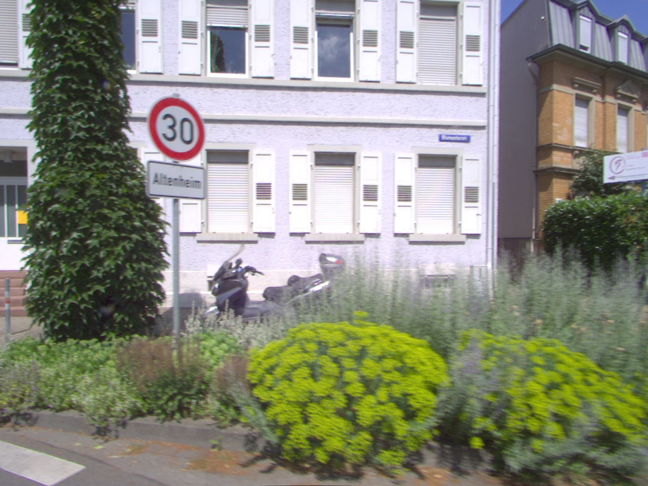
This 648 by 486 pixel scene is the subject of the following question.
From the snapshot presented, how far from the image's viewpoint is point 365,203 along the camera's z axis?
9.66 metres

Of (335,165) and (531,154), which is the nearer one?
(335,165)

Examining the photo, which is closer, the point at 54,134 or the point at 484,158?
the point at 54,134

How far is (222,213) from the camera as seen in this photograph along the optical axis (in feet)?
31.0

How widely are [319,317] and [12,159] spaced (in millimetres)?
8229

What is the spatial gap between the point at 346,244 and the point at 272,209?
1958 millimetres

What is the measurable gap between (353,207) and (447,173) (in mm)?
2516

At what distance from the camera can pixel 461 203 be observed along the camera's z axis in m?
9.98

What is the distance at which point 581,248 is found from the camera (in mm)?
12306

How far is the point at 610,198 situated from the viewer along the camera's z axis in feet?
37.8

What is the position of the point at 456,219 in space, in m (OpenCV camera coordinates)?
(3.29, -0.56, 10.11)

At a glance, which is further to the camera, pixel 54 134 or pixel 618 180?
pixel 618 180

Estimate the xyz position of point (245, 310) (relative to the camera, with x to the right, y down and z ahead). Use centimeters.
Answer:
(-125, 102, 625)

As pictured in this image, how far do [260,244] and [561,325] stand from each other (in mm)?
6518

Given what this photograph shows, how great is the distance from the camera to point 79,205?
157 inches

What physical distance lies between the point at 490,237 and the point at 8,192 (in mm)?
11797

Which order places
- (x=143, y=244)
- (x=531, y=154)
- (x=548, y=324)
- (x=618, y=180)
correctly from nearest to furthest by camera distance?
(x=548, y=324) < (x=143, y=244) < (x=618, y=180) < (x=531, y=154)

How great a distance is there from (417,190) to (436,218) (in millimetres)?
865

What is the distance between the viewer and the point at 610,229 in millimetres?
11363

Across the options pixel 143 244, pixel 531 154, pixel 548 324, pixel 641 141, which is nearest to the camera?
pixel 548 324

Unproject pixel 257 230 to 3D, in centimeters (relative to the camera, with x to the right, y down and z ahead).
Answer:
(-157, -28, 934)

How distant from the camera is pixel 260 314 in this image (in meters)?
6.31

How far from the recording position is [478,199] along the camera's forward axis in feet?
32.8
